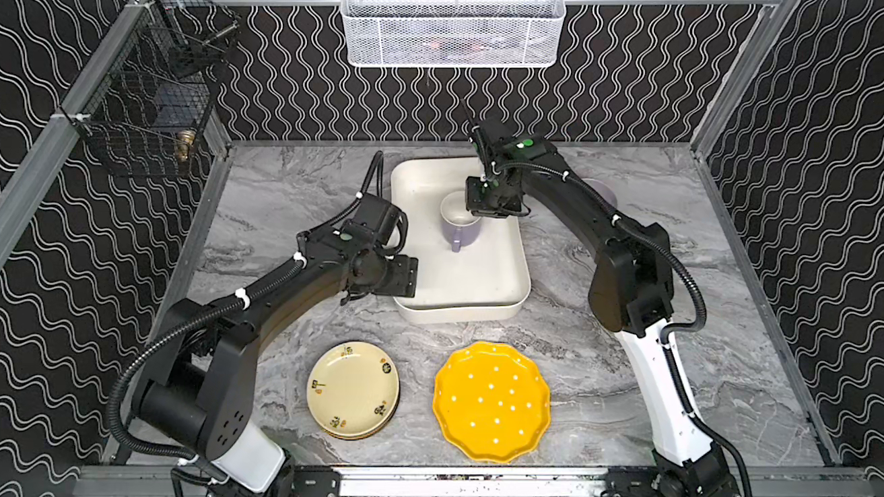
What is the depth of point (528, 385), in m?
0.86
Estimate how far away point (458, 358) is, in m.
0.88
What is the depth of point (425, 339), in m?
0.92
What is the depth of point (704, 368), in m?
0.89
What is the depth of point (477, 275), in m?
1.00
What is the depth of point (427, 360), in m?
0.90
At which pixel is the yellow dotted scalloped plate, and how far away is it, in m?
(496, 384), 0.859 m
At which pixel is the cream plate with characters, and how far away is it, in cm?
(350, 375), 85.5 cm
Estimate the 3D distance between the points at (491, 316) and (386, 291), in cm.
23.2
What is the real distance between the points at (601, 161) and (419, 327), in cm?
59.6
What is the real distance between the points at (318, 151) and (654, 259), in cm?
83.5
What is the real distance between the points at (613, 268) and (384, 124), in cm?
76.6
